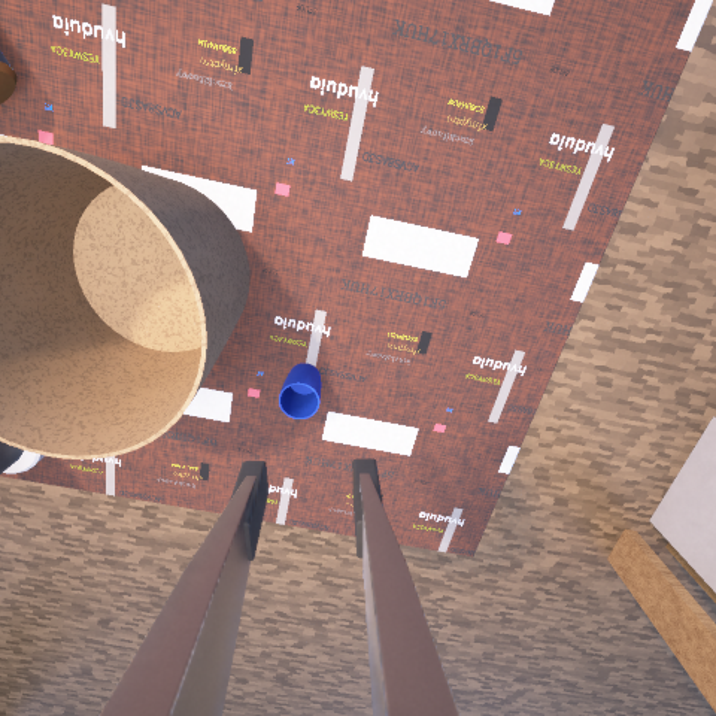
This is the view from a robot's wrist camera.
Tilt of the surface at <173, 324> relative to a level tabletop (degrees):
0
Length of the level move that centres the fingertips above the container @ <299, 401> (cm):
9.3
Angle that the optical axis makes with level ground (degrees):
68
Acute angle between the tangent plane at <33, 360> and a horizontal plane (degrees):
86
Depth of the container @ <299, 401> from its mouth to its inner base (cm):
4.6
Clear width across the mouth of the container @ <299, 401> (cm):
3.5
